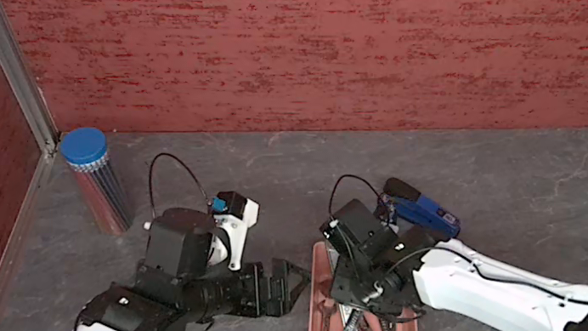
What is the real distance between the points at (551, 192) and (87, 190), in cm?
82.8
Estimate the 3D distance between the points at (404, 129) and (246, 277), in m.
0.640
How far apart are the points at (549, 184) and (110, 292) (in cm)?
86.4
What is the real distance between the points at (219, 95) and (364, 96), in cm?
28.1
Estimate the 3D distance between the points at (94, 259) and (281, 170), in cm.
37.4
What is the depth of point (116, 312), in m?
0.582
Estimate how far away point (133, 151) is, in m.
1.218
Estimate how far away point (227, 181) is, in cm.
116.9
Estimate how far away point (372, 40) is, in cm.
109.3
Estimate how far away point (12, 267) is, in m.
1.090
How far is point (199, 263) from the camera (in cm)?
64.5
